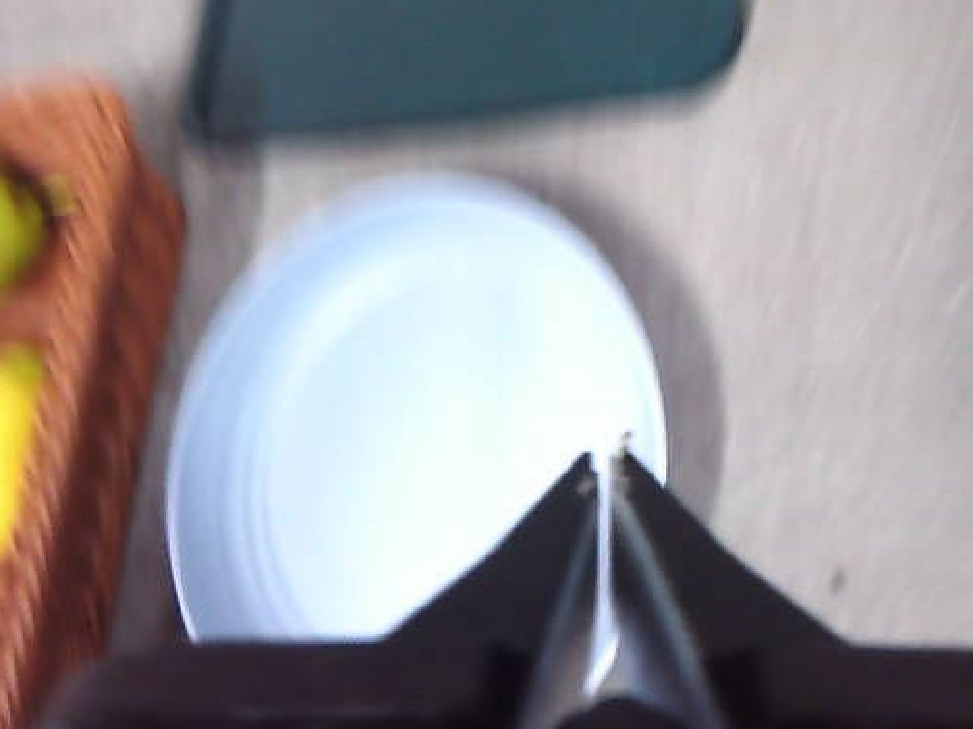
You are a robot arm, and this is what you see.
sideways move needed to align with the lemon at (2, 446) (centimeters)? Digits only. Positive means right. -> -24.0
Are my finger tips less than 14 cm off from the plate at (408, 396)? -> nope
After going 40 cm forward, am I still short of the lemon at (2, 446)? -> nope
